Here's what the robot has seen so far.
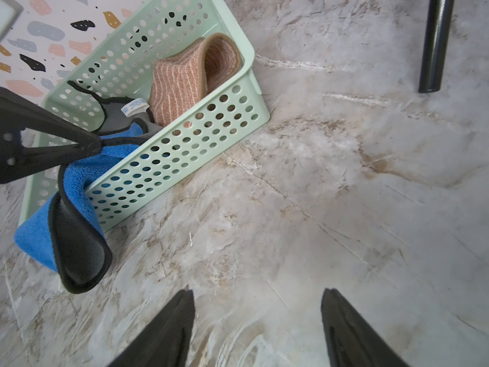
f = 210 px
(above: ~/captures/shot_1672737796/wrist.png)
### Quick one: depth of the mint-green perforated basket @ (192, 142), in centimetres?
23 cm

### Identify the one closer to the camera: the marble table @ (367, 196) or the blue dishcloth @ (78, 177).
the marble table

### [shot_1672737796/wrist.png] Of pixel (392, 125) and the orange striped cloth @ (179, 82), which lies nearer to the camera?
pixel (392, 125)

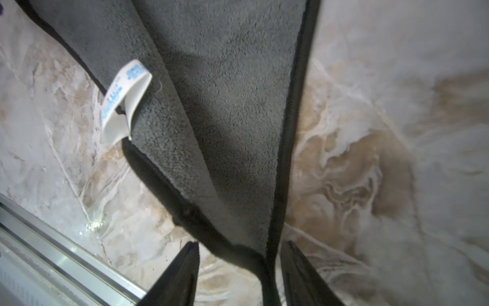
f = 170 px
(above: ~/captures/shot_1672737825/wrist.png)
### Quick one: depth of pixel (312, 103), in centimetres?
10 cm

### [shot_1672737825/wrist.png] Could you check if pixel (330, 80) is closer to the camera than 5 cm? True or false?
false

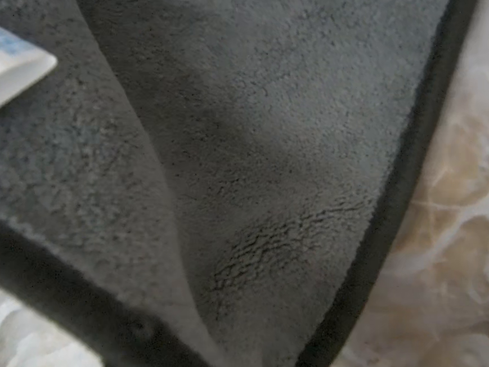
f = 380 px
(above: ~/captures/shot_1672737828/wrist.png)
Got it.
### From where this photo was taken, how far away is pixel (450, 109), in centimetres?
11 cm

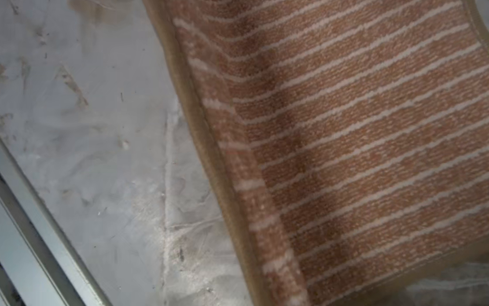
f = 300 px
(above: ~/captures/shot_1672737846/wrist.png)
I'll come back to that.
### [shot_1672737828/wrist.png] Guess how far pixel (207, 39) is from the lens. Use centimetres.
12 cm

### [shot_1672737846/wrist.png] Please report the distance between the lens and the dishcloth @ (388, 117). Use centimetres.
16 cm

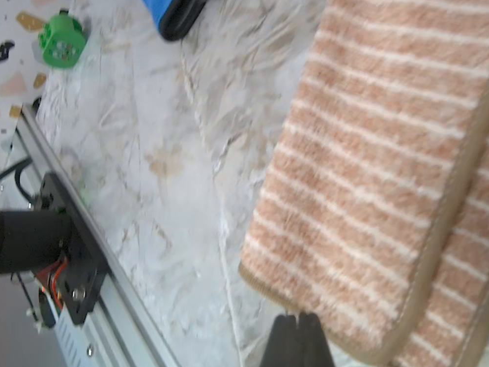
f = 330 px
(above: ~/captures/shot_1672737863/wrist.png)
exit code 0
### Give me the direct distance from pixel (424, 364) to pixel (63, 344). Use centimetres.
39 cm

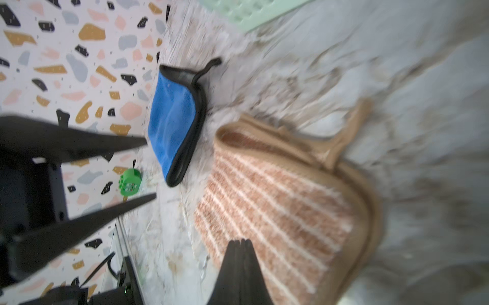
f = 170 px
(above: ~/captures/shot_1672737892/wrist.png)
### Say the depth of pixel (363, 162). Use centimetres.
10 cm

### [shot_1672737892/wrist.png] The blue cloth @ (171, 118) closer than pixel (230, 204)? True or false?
false

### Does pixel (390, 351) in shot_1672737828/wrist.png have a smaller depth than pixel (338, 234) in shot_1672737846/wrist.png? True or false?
true

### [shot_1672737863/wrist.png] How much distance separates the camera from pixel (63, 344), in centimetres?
41 cm

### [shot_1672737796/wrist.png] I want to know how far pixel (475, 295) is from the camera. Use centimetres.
13 cm

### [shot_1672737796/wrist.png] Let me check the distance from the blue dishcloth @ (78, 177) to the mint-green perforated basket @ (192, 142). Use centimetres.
12 cm

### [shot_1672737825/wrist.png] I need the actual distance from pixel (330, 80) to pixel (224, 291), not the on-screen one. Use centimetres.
15 cm

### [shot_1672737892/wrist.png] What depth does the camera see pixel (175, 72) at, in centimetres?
31 cm

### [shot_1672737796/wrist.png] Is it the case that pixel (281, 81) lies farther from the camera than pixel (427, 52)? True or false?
true

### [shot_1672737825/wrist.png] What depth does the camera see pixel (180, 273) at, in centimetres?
7 cm

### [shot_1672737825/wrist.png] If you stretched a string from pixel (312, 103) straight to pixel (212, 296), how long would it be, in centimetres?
15 cm

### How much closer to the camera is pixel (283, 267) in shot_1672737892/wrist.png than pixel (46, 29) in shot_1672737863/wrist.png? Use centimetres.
32 cm

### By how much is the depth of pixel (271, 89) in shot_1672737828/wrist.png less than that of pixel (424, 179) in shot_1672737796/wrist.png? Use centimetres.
4 cm

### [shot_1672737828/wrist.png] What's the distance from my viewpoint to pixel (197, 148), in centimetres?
13 cm

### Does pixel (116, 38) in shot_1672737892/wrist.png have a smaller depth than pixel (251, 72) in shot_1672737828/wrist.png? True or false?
false

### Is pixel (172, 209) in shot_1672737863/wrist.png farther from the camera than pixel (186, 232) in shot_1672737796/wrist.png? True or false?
true

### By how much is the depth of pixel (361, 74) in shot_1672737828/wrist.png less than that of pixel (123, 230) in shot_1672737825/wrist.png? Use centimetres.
5 cm

